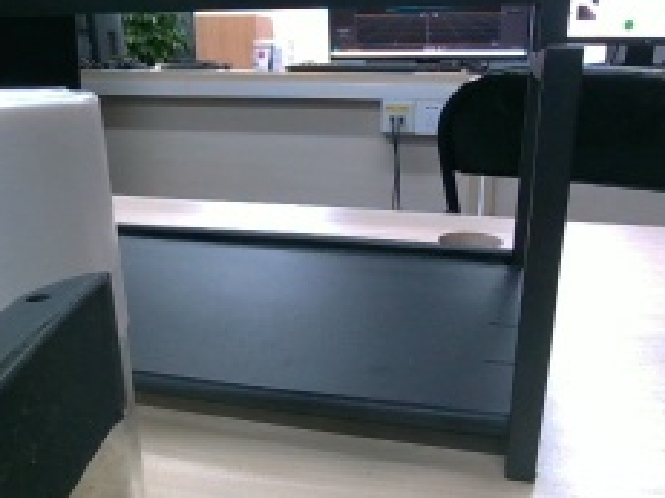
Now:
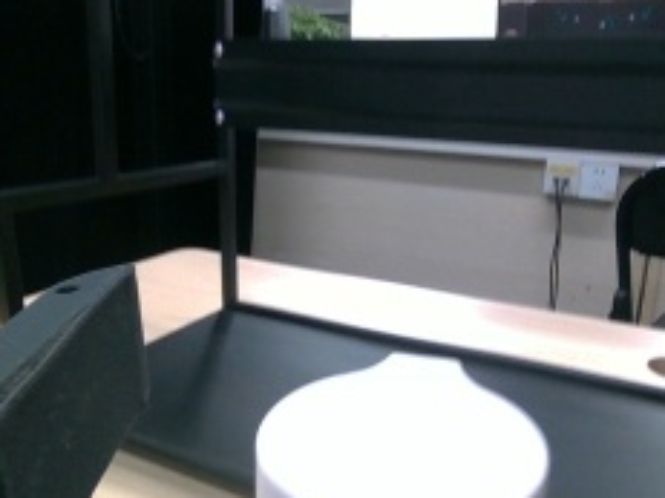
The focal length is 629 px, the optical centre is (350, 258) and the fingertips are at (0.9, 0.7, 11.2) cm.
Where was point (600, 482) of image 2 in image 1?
[371, 318]
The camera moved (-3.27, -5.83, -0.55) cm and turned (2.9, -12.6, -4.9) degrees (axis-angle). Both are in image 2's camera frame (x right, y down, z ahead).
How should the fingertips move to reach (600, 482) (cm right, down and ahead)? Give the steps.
Match in image 1: (371, 318)
Lens distortion: small
Without the rotation = (371, 318) rotated by (-2.9, 12.6, 4.9) degrees = (506, 361)
Parallax in y = 361 - 482 = -121 px
Pixels from centre = 361 - 258 = 103 px
Depth = (focal length × move down - pixels from centre × move ahead) / parallax = (629 × (-5.83) - 103 × (-0.55)) / (-121) = (-3667.07 - (-56.65)) / (-121) = -3610.42 / (-121) = 29.8 cm
Right of the camera = (x - centre x) × depth / focal length = (600 - 350) × 29.8 / 629 = 11.8 cm
Down from the camera = (y - centre y) × depth / focal length = (482 - 258) × 29.8 / 629 = 10.6 cm
Offset = (right, down, depth) - fingertips = (11.8, 10.6, 29.8) - (0.9, 0.7, 11.2) = (10.9, 9.9, 18.6) cm
If I closed now, would that point be between the fingertips? no
